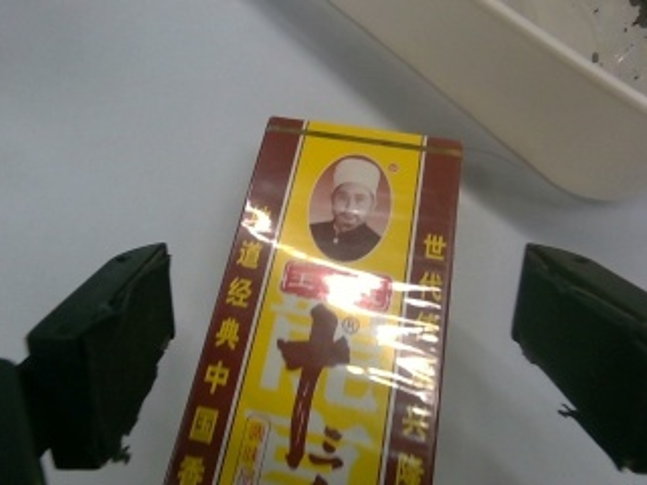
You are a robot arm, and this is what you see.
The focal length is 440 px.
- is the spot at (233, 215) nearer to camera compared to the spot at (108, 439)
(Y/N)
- N.
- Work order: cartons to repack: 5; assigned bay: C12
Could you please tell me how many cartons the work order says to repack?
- 5 cartons
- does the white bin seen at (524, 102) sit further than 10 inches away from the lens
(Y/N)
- N.
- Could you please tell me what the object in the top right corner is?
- An off-white container
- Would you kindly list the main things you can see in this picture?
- A printed box, a container, black gripper fingers
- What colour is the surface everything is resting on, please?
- White or pale grey
